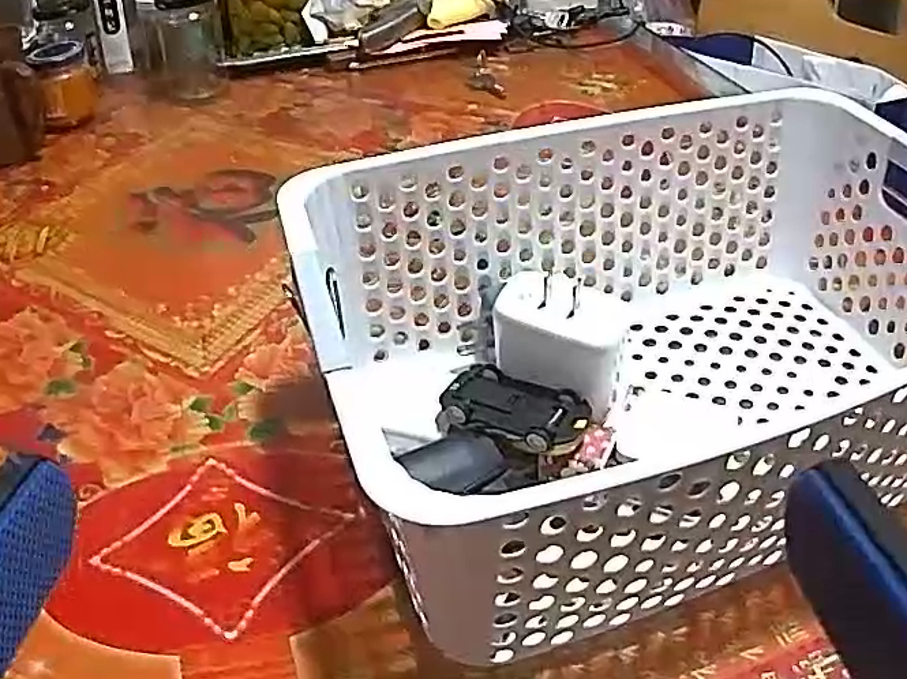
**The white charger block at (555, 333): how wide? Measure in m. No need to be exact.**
0.06 m

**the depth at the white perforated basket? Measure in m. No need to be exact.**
0.47 m

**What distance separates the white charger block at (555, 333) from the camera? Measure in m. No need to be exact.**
0.33 m

